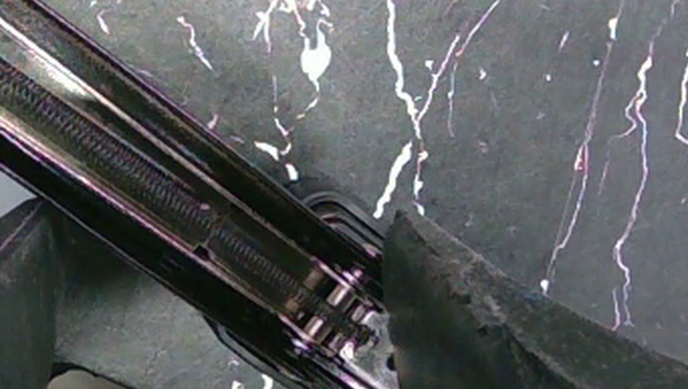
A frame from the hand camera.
Compare the depth of point <51, 59> and point <678, 45>. Which is farther?
Answer:
point <678, 45>
What's the depth to point <138, 49>? (in inches) Number only.
Answer:
5.8
Point <664, 35> vs point <73, 152>, which is nearer the lens?
Answer:
point <73, 152>
does point <235, 160> exceed 3.8 in in distance from the camera
True or false?
Answer:
true
